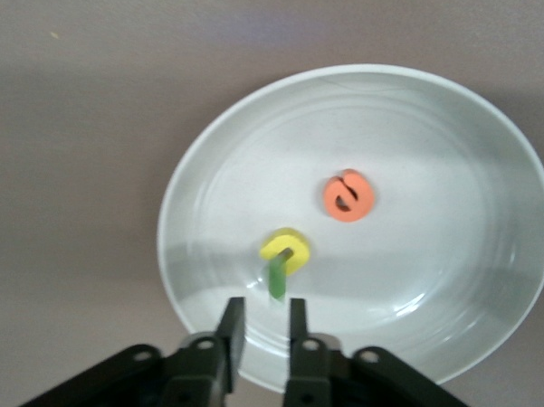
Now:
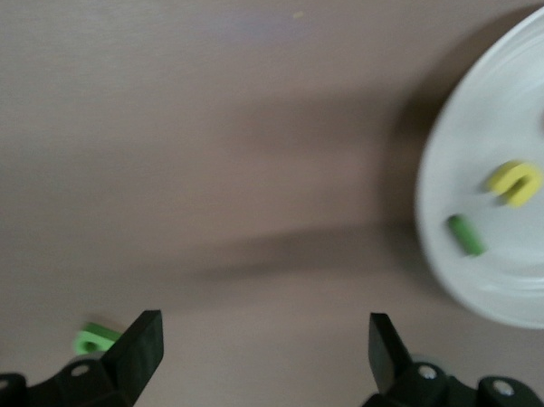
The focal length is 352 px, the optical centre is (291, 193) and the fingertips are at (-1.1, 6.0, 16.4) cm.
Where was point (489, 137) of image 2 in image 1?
[258, 200]
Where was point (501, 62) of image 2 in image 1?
[260, 129]
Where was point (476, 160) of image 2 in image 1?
[248, 218]
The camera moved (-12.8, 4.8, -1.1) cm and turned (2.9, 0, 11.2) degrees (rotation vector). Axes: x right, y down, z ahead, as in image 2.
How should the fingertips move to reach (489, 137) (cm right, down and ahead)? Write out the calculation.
Same point in image 1: (258, 200)
Lens distortion: small
Without the rotation = (258, 200) rotated by (-2.9, 0, -11.2) degrees = (262, 224)
Disparity in x = 262 − 489 = -227 px
Pixels from centre = 262 − 291 = -29 px
Depth = (focal length × move right − pixels from centre × move ahead) / disparity = (352 × (-12.8) − (-29) × (-1.1)) / (-227) = (-4505.6 − 31.9) / (-227) = -4537.5 / (-227) = 20.0 cm
Right of the camera = (x − centre x) × depth / focal length = (489 − 291) × 20.0 / 352 = 11.2 cm
Down from the camera = (y − centre y) × depth / focal length = (137 − 193) × 20.0 / 352 = -3.2 cm
Offset = (right, down, depth) − fingertips = (11.2, -3.2, 20.0) − (-1.1, 6.0, 16.4) = (12.3, -9.2, 3.6) cm
Would closing now pinch that exact spot? no
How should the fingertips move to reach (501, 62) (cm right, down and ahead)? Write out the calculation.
Same point in image 1: (260, 129)
Lens distortion: small
Without the rotation = (260, 129) rotated by (-2.9, 0, -11.2) degrees = (250, 154)
Disparity in x = 250 − 501 = -251 px
Pixels from centre = 250 − 291 = -41 px
Depth = (focal length × move right − pixels from centre × move ahead) / disparity = (352 × (-12.8) − (-41) × (-1.1)) / (-251) = (-4505.6 − 45.1) / (-251) = -4550.7 / (-251) = 18.1 cm
Right of the camera = (x − centre x) × depth / focal length = (501 − 291) × 18.1 / 352 = 10.8 cm
Down from the camera = (y − centre y) × depth / focal length = (62 − 193) × 18.1 / 352 = -6.7 cm
Offset = (right, down, depth) − fingertips = (10.8, -6.7, 18.1) − (-1.1, 6.0, 16.4) = (11.9, -12.7, 1.7) cm
Would closing now pinch that exact spot? no
